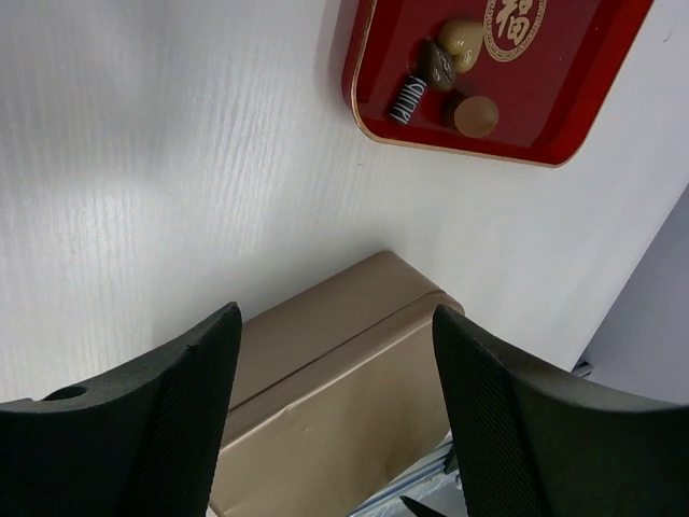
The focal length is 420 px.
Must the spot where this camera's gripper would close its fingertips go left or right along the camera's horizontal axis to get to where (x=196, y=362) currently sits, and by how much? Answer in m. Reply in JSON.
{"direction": "left", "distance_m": 0.032}

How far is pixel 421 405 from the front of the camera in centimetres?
30.5

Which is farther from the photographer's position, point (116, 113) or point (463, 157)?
point (463, 157)

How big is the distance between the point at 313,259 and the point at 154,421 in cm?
19.2

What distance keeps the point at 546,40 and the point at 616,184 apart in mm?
253

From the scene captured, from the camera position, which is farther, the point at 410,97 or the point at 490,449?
the point at 410,97

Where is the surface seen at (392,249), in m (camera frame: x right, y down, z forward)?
(0.034, -0.008, 0.305)

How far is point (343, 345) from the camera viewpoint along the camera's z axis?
24.1 cm

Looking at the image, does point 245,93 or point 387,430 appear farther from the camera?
point 387,430

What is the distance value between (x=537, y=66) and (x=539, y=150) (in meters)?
0.069

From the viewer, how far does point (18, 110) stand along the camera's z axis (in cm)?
15.0

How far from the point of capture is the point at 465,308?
41.2 centimetres

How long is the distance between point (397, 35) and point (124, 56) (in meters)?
0.133

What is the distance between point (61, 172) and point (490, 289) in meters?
0.366

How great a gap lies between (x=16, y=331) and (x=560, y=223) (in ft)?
1.475

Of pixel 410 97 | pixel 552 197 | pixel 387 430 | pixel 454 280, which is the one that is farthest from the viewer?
pixel 552 197

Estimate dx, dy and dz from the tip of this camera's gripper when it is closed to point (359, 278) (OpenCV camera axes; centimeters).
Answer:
(1.2, -0.7, 13.0)

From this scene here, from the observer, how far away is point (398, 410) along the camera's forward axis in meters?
0.288

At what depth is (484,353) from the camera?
0.318ft

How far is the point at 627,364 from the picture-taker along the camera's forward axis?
0.774m

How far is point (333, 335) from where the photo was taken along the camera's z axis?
0.248m

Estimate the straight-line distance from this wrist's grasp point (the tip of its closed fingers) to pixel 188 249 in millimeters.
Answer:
105

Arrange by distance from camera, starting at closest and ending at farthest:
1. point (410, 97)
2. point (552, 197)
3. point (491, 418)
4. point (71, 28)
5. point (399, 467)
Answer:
point (491, 418) → point (71, 28) → point (410, 97) → point (399, 467) → point (552, 197)

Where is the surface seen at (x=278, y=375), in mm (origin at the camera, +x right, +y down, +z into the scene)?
(-37, 62, 230)

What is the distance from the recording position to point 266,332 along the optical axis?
253 mm

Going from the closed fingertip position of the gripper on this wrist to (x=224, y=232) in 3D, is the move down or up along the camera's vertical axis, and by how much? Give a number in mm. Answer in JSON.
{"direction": "up", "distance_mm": 33}

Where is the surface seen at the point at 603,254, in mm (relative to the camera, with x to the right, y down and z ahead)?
(338, -8, 549)
